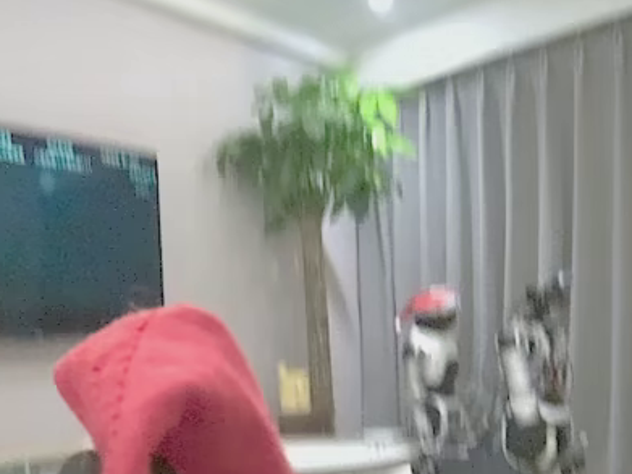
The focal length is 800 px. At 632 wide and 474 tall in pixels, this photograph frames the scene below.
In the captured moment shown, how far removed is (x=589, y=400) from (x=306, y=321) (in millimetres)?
1235

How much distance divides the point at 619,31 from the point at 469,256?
1050mm

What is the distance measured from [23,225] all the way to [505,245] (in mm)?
2241

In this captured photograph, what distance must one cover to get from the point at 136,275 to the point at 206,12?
4.221 feet

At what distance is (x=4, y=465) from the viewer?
2090 millimetres

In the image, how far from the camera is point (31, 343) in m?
2.664

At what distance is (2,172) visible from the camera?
2.620 meters

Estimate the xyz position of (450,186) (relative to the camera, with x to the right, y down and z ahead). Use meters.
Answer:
(0.602, -0.212, 4.172)

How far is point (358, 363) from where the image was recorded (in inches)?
167.76

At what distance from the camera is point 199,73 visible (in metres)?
3.609

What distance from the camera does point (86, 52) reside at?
3095 mm

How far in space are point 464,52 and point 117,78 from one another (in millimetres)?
1705

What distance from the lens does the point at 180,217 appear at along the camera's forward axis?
3354 millimetres

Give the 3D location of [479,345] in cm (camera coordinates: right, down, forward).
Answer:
(73.7, 51.2, 396.4)

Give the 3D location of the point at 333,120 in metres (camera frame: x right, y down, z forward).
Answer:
(0.053, -0.459, 3.546)

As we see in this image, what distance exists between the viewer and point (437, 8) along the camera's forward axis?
14.047 feet

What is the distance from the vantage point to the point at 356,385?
13.882ft

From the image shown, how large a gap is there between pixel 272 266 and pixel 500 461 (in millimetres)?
1354
